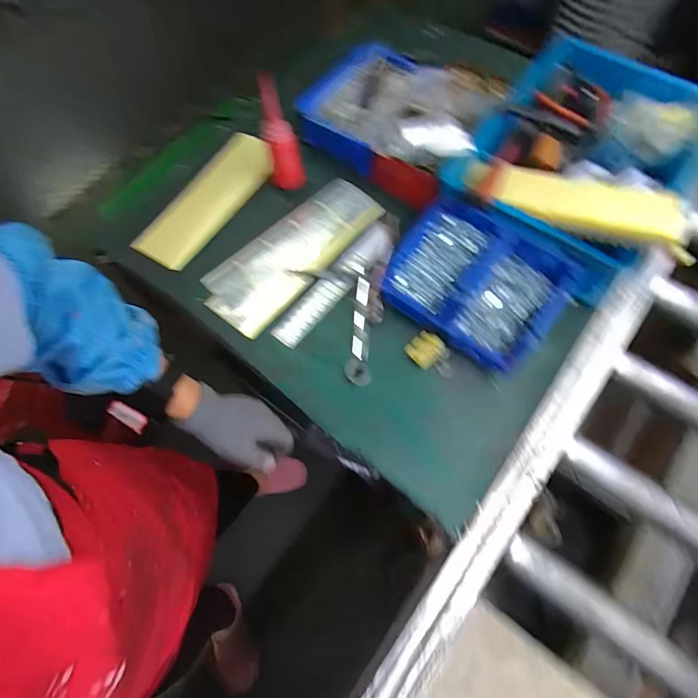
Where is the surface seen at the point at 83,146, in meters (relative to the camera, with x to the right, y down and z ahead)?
(-0.756, -0.575, 1.106)

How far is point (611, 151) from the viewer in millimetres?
543

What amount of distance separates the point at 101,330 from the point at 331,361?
264 millimetres

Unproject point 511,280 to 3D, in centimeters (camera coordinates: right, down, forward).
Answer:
(21.5, -9.0, 51.5)

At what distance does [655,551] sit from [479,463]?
37.9 centimetres

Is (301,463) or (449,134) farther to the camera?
(301,463)

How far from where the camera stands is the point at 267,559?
116.3 centimetres

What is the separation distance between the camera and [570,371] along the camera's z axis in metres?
0.525

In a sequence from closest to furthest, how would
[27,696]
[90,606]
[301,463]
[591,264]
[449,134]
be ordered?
[27,696] < [90,606] < [591,264] < [449,134] < [301,463]

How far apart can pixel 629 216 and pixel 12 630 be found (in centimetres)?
70.7

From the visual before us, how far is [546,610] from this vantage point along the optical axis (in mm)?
690

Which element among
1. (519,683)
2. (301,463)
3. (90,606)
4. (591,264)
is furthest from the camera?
(301,463)

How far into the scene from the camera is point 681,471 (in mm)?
699

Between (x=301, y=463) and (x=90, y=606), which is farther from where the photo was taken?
(x=301, y=463)

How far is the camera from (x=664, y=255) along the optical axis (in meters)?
0.549

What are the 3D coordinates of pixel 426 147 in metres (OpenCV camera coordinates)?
(0.112, -0.290, 0.561)

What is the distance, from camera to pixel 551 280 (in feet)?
1.634

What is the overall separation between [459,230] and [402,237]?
76 mm

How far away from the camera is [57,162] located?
1.122m

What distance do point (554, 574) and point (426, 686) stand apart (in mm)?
194

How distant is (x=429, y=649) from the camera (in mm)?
417

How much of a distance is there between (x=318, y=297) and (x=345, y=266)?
2.45 inches

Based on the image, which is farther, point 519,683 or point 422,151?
point 422,151
